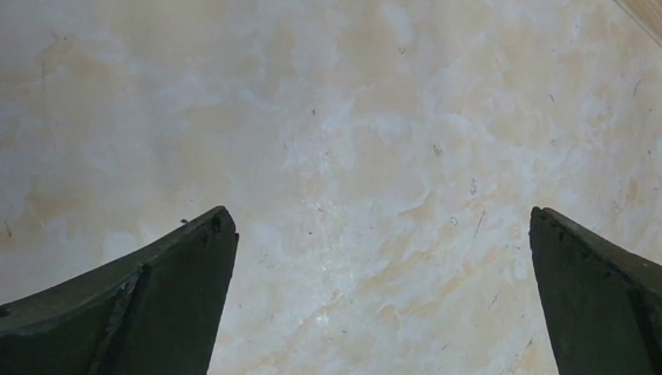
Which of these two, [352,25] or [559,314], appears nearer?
[559,314]

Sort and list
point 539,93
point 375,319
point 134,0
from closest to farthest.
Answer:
1. point 134,0
2. point 375,319
3. point 539,93

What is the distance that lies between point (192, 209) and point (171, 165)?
22 mm

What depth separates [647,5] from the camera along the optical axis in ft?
1.112

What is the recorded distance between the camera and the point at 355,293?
0.285m

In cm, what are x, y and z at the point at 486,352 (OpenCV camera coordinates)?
(10.5, 11.1, 33.8)

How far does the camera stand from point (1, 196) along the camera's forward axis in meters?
0.207

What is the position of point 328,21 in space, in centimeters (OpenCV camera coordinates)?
(-0.1, -8.5, 25.5)

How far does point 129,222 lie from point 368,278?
12.8cm

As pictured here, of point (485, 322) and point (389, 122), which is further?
point (485, 322)

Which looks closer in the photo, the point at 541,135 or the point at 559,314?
the point at 559,314

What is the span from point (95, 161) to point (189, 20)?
0.236 ft

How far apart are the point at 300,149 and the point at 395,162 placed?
0.191ft

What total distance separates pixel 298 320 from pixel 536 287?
0.595 ft

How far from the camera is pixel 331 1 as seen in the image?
0.253 m

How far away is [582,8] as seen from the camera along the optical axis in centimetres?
33.7

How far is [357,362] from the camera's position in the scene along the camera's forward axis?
29.2 cm

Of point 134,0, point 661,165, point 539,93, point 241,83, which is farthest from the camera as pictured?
point 661,165

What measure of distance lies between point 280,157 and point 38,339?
188 millimetres

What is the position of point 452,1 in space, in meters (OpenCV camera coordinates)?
(0.072, -0.109, 0.286)

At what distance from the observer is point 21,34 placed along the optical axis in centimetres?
20.1

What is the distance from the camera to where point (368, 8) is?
26.3 cm

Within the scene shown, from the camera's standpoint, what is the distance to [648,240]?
410mm
